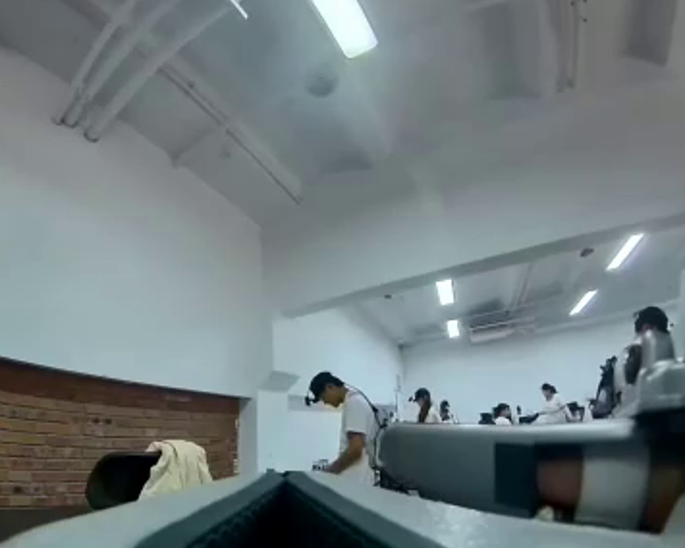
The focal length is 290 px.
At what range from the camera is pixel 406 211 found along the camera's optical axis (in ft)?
7.359

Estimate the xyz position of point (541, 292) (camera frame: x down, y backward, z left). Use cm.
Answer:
(22.2, -549.4, -398.7)

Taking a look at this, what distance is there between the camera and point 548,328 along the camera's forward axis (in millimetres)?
5816

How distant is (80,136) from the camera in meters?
1.253

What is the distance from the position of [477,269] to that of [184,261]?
201.4cm

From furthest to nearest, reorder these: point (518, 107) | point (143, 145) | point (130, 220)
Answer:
point (518, 107)
point (143, 145)
point (130, 220)

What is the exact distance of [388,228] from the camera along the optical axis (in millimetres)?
2252

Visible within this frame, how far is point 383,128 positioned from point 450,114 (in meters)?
0.544

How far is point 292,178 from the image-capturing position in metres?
2.561

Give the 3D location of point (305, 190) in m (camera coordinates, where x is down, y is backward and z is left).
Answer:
(-0.787, -2.716, 0.324)

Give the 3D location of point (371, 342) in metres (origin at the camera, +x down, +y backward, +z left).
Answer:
(1.179, -5.024, -0.525)

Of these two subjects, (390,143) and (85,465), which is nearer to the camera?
(85,465)

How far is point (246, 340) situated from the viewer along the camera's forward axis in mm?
2167

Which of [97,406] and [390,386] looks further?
[390,386]

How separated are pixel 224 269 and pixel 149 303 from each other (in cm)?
77.1

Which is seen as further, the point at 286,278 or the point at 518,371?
the point at 518,371

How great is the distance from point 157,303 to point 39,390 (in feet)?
2.667

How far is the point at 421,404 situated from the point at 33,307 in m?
3.342

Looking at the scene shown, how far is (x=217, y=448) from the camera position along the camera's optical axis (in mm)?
1687

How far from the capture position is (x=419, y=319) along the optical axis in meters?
5.854

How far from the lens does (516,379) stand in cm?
566.1

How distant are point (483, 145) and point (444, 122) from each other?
0.357m

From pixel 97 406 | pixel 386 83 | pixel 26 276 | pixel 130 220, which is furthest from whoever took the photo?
pixel 386 83
